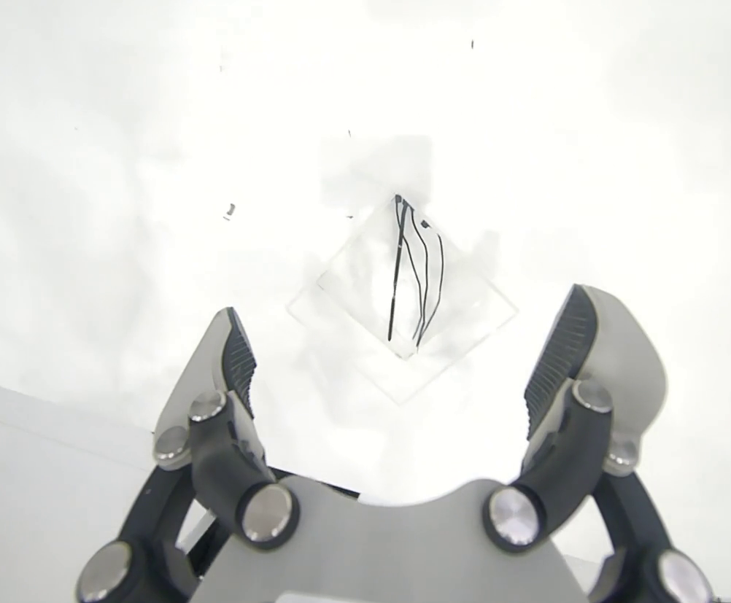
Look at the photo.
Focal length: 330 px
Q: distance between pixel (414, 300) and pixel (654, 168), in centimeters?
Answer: 15.5 cm.
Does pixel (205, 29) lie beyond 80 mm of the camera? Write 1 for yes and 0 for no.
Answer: 1
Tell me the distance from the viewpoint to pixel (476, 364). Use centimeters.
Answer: 22.9 cm.
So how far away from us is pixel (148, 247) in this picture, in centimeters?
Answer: 23.3 cm.
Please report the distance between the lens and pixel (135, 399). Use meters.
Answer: 0.294 m.
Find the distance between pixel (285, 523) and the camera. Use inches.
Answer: 2.3 in.
